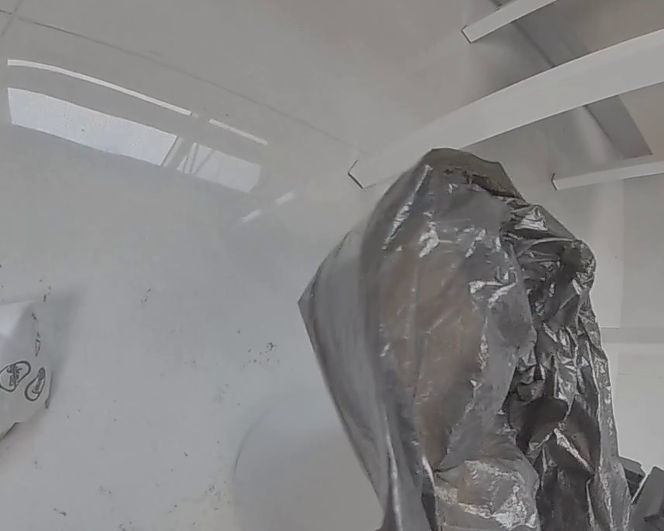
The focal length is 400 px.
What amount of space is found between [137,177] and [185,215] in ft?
0.171

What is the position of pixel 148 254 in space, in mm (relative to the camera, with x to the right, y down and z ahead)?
(-153, -12, 324)

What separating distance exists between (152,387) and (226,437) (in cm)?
8.1

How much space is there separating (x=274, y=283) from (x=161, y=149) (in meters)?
0.157

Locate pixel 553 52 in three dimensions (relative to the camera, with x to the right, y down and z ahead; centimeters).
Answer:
(44.6, -46.9, 72.5)

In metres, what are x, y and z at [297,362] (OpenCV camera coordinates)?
(-0.035, 0.095, 0.389)

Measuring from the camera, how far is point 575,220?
2.490ft

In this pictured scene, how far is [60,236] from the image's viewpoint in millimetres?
288

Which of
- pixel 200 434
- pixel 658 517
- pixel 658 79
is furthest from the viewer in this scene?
pixel 200 434

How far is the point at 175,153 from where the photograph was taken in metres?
0.345

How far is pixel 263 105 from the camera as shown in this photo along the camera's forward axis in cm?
39.6

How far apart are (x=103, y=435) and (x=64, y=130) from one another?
24.4 cm

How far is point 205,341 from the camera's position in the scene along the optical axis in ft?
1.121

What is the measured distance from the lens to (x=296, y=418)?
0.378 m

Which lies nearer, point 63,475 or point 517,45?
point 63,475

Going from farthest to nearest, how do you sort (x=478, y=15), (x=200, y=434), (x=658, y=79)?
(x=478, y=15), (x=200, y=434), (x=658, y=79)

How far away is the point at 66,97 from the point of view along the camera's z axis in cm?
29.7

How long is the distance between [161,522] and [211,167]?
1.038ft

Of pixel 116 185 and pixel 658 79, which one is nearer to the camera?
pixel 658 79

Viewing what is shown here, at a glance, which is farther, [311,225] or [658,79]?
[311,225]

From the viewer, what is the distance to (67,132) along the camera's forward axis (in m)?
0.296

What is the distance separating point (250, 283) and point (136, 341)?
0.112m

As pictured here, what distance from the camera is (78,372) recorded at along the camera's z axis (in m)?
0.283
